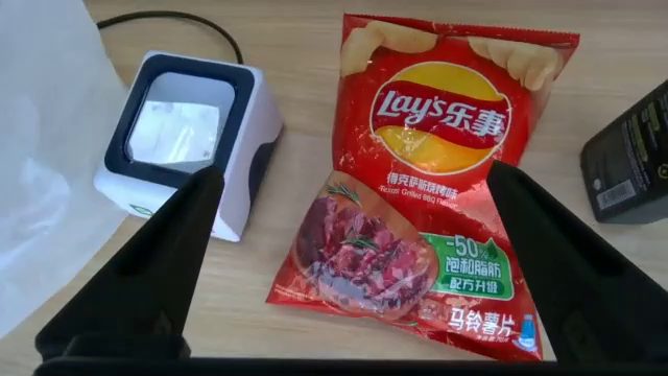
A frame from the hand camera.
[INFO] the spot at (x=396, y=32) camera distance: 23cm
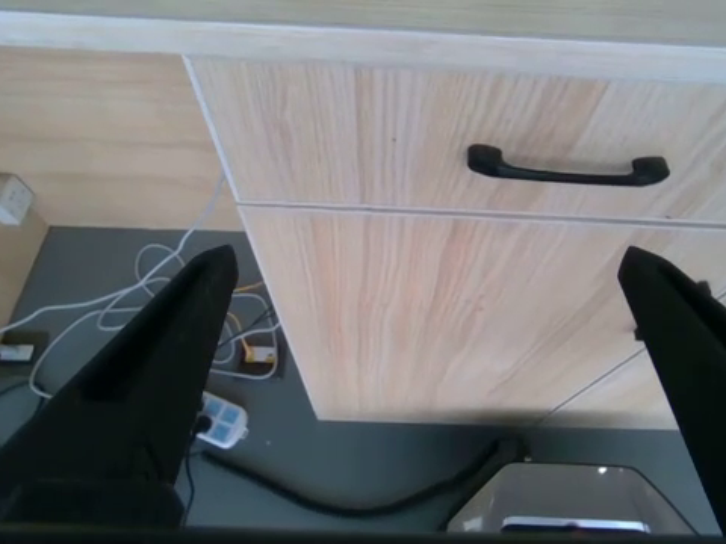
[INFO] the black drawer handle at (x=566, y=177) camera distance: 30cm
